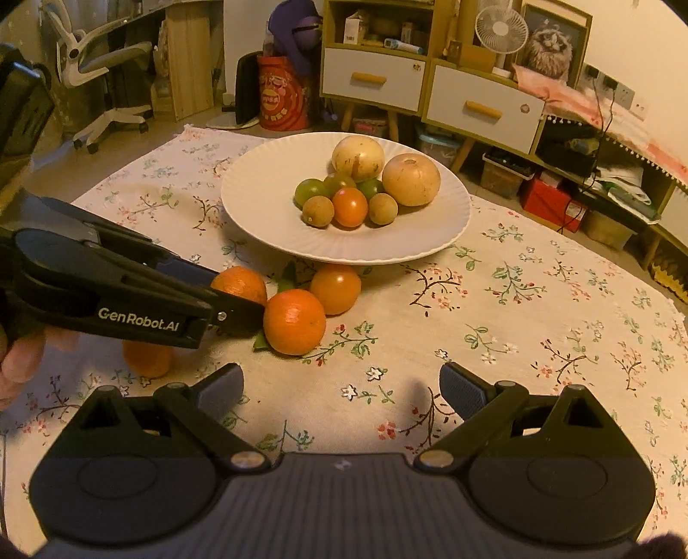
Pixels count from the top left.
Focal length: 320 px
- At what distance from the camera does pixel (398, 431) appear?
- From the lens, pixel (398, 431) is about 0.155 m away.
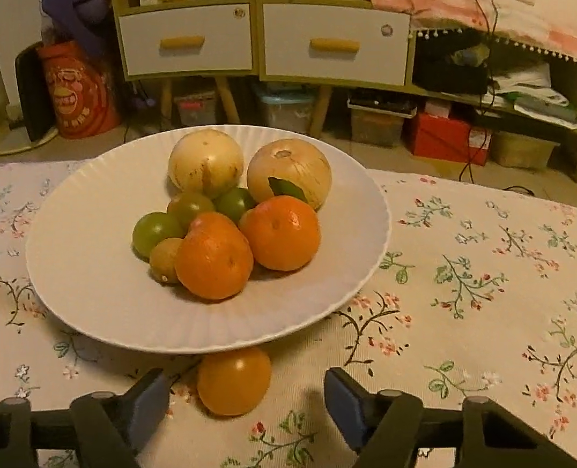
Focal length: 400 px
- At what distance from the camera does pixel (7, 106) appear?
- From the lens, pixel (7, 106) is about 1.371 m away.
